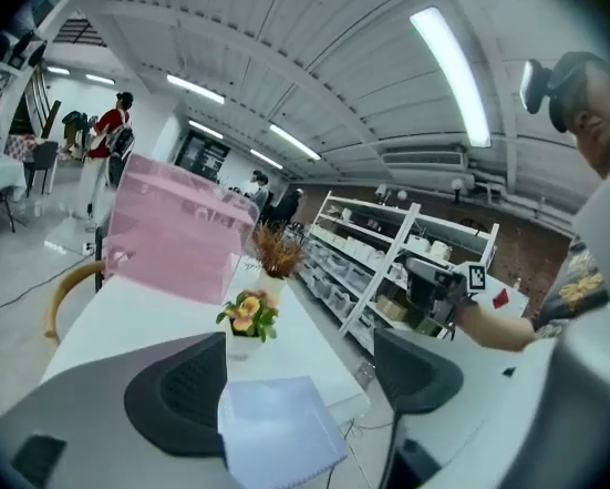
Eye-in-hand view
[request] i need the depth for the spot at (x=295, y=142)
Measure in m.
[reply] about 3.125 metres
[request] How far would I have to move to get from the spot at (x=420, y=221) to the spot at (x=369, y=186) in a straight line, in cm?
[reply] about 196.3 centimetres
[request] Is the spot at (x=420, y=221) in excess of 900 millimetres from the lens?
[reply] yes
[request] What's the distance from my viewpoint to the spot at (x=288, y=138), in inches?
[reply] about 120.0 inches
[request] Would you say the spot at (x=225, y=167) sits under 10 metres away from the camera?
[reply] yes
